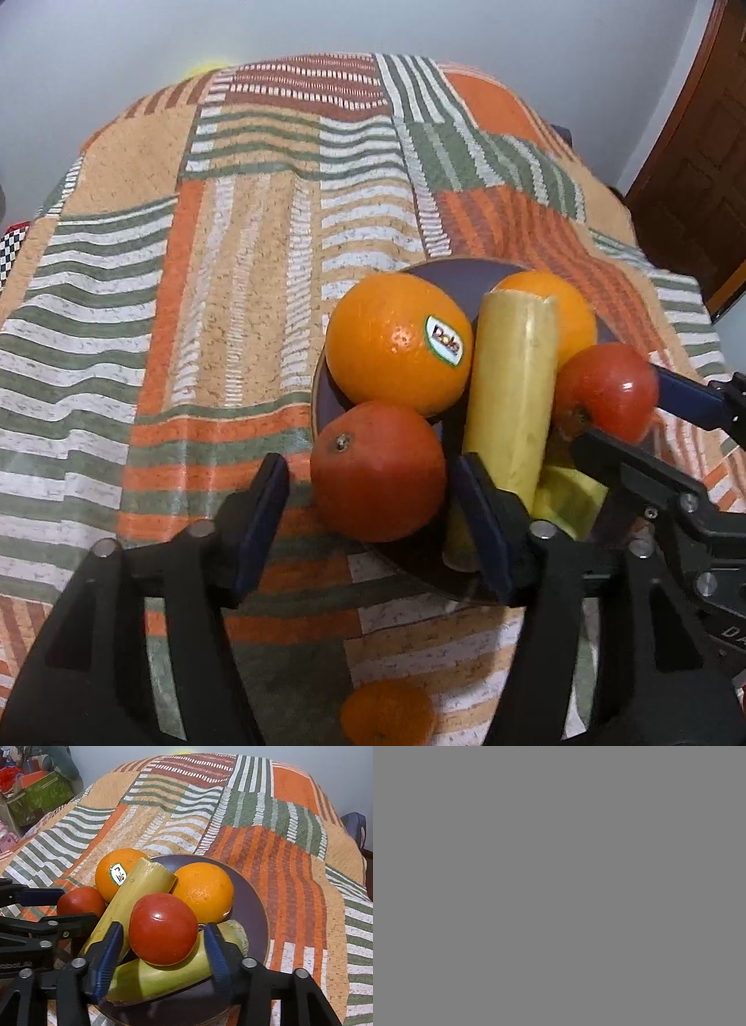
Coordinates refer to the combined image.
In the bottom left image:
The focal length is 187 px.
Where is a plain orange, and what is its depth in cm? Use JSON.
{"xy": [202, 890], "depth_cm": 14.9}
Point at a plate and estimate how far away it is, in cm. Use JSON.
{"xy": [254, 905], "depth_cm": 16.3}
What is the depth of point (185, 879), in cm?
16.0
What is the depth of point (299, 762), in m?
0.736
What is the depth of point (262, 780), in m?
0.344
